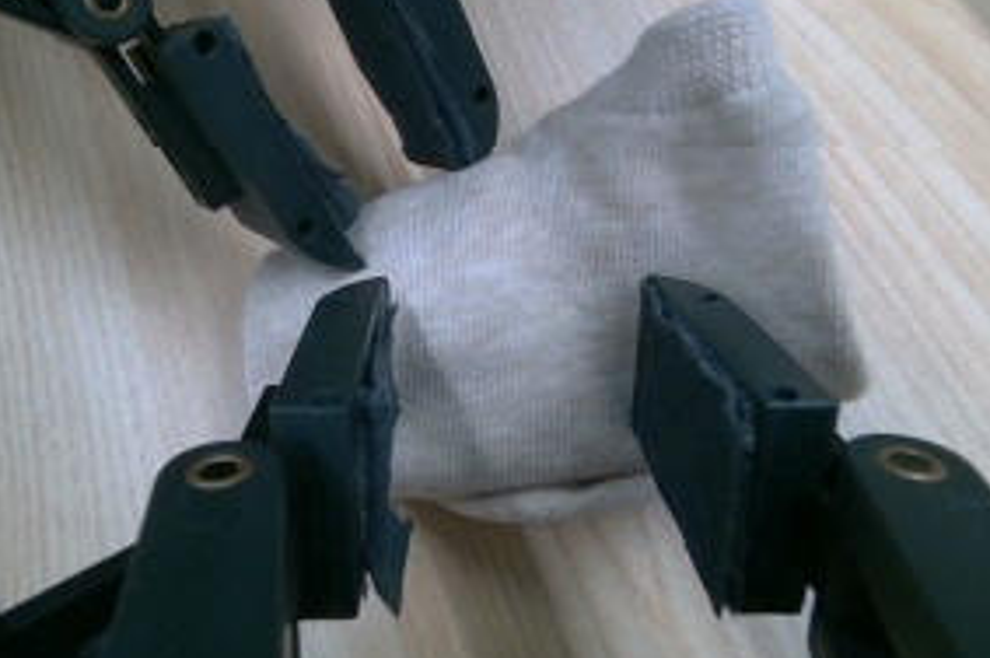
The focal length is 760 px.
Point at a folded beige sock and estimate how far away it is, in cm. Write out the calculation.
Pixel: (582, 323)
Edges: (484, 161), (650, 497)
Size in the image = √((650 − 484)² + (497 − 161)²) = 375 px
Real size ≈ 5.6 cm
Distance = focal length × real size / size in the image = 760 × 5.6 / 375 = 11.3 cm
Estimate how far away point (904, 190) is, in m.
0.142
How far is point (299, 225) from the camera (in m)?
0.109
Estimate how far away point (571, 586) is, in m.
0.117
